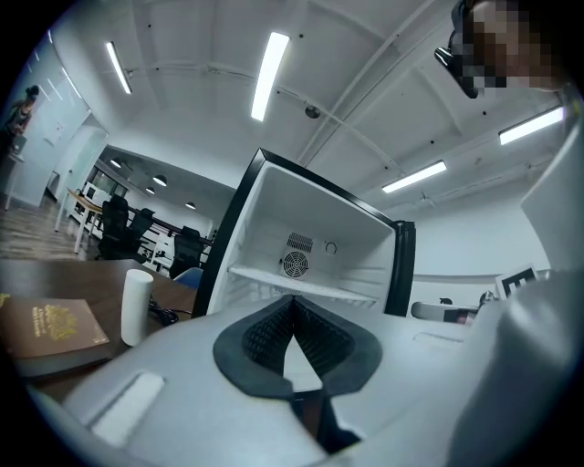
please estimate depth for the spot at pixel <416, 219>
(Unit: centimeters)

271.0 centimeters or so.

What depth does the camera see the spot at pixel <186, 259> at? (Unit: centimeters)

Somewhere near 170.1 centimeters.

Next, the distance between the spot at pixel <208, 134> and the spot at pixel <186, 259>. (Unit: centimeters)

Estimated: 239.6 centimeters.

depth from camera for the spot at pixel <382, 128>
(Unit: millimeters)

Looks like 1584 millimeters.

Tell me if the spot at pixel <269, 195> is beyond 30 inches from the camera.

no

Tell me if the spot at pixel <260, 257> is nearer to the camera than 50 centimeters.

yes

